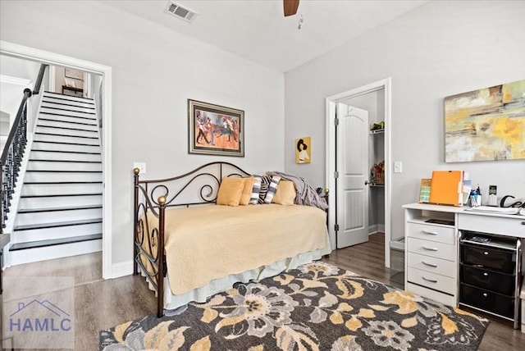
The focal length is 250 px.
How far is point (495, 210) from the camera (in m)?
1.83
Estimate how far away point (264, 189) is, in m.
3.23
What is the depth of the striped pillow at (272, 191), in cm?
321.7
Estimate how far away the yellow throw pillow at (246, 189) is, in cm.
305.5
